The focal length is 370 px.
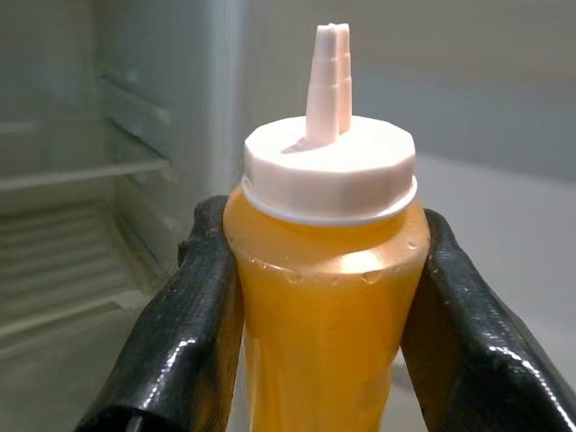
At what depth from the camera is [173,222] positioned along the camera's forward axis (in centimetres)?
41.8

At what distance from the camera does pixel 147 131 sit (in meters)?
0.420

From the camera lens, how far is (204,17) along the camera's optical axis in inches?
10.70

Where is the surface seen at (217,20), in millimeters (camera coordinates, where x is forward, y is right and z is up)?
(262, -53, 141)

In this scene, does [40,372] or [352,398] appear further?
[40,372]

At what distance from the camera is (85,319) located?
0.404 m

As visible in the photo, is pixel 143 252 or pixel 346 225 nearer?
pixel 346 225

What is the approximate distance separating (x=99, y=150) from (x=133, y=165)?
240 millimetres

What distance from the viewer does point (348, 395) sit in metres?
0.076

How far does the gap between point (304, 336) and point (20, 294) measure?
45.8cm

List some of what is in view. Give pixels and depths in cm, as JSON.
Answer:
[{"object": "sauce bottle", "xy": [326, 271], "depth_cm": 6.0}]

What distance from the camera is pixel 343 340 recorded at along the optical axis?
0.067 meters

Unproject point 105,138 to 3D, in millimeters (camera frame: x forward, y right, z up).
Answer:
(551, -285, 113)

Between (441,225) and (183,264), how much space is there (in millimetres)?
54

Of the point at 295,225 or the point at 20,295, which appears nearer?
the point at 295,225

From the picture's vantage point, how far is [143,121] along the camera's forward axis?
1.375ft

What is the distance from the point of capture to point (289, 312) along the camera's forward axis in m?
0.066

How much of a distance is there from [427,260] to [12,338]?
0.445 metres
